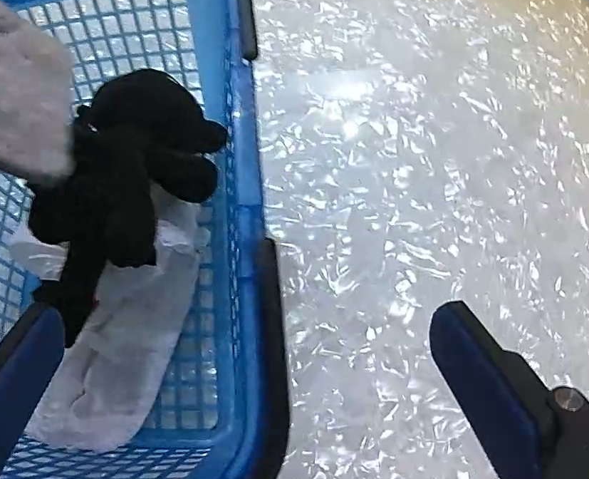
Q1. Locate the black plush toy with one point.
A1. (132, 165)

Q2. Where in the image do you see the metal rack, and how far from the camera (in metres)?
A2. I can't see the metal rack here.

